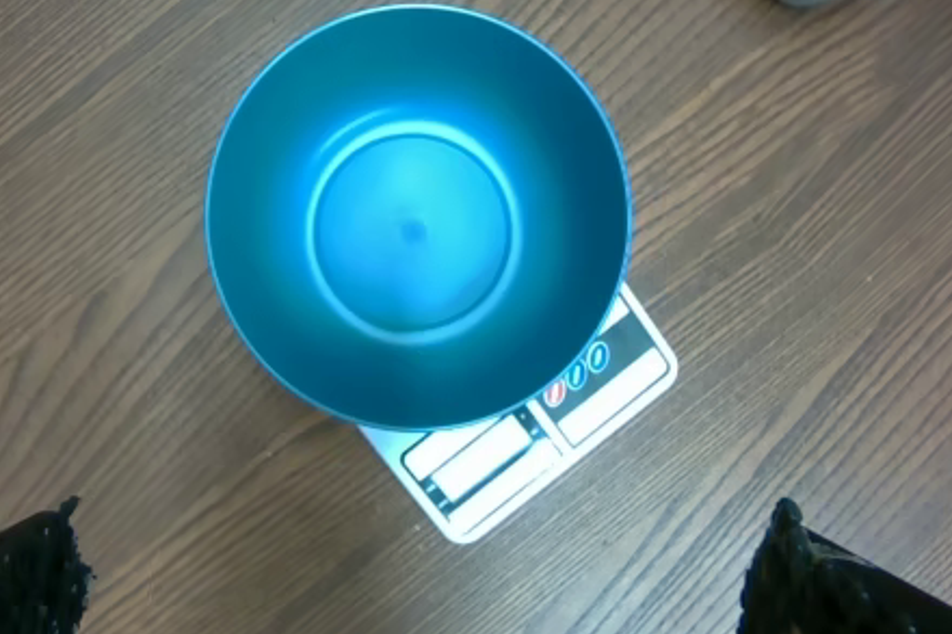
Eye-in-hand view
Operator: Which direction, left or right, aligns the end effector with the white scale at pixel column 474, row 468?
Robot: right
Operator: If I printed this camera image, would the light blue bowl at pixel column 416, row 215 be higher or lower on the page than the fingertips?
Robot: higher
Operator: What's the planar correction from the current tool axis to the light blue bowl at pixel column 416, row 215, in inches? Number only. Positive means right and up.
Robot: -0.2, -1.5
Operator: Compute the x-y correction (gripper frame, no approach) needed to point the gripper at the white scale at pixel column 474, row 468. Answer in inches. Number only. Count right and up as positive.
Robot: 1.0, -6.4
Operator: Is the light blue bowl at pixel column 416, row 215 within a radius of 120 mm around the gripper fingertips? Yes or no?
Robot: no
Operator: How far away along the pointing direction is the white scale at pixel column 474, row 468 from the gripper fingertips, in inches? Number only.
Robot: 8.5
